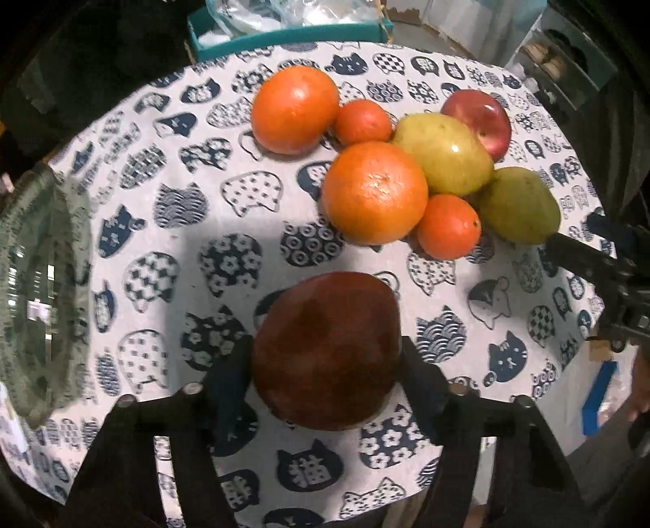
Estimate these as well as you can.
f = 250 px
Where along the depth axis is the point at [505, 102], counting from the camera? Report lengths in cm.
Close to 22.6 centimetres.
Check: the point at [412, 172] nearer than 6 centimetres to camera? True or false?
False.
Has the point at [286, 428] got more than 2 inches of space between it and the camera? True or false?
True.
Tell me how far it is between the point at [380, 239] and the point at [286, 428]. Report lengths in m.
I'd say 0.121 metres.
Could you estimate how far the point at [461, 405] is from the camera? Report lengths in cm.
The camera is 6.3 centimetres from the point at [461, 405].
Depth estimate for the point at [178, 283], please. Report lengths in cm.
It's roughly 12.5 centimetres from the lens.
